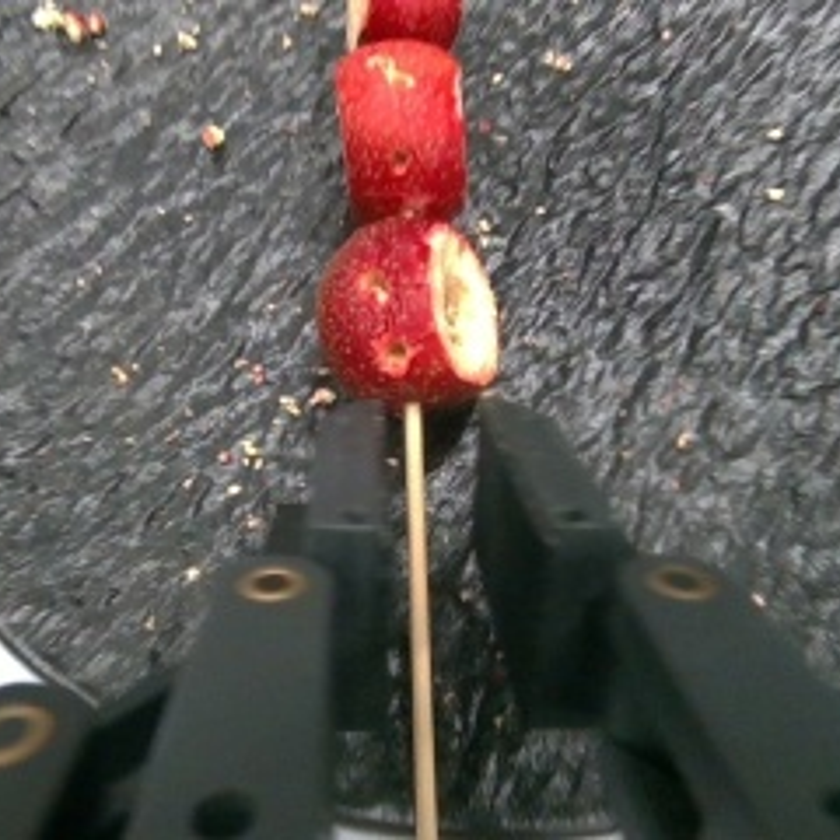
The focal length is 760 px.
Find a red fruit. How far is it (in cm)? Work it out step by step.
Pixel: (407, 316)
Opposite edges: (407, 218), (407, 400)
Size in pixels = 400 − 218 = 182 px
Physical size ≈ 2.4 cm
Distance from the camera = focal length × physical size / size in pixels = 760 × 2.4 / 182 = 10.0 cm
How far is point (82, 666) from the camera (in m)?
0.104
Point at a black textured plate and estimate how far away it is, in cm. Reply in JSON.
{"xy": [764, 215], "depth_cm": 14.3}
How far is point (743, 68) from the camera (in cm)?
15.3
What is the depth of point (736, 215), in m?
0.144
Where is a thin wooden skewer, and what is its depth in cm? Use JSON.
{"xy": [425, 754], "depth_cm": 10.2}
